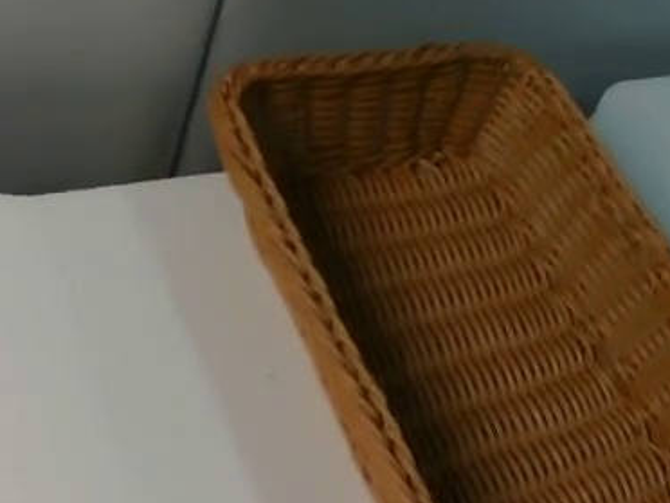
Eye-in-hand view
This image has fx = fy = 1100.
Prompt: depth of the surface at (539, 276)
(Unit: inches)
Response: 23.1 in

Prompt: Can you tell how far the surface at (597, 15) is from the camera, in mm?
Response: 694 mm

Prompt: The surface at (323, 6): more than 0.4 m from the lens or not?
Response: yes

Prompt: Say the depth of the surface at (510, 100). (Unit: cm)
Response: 60.9 cm

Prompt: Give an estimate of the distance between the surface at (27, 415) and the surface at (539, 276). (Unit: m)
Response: 0.270 m

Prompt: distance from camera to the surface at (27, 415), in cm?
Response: 46.5 cm

